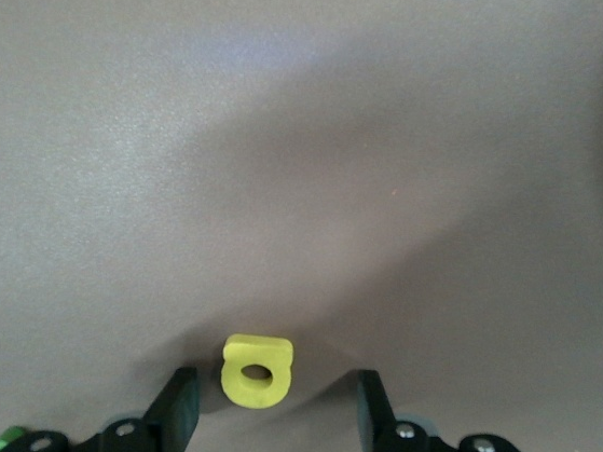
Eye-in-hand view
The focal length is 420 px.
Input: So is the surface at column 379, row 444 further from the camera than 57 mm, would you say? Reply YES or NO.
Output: YES
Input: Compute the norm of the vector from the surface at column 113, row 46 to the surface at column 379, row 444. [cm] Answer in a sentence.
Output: The Euclidean distance from the surface at column 113, row 46 to the surface at column 379, row 444 measures 13.9 cm.
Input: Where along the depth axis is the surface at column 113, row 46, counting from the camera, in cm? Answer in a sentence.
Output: The surface at column 113, row 46 has a depth from the camera of 13.1 cm.
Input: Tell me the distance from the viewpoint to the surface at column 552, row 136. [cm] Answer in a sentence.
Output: The distance from the camera to the surface at column 552, row 136 is 13.7 cm.
